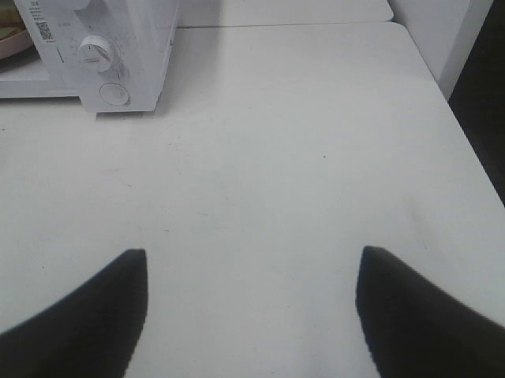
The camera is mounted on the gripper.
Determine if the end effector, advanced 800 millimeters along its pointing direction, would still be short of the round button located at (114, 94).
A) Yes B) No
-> B
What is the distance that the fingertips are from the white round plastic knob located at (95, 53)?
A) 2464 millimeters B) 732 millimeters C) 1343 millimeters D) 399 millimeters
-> D
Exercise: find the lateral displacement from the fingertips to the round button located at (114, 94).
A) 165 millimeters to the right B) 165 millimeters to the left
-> B
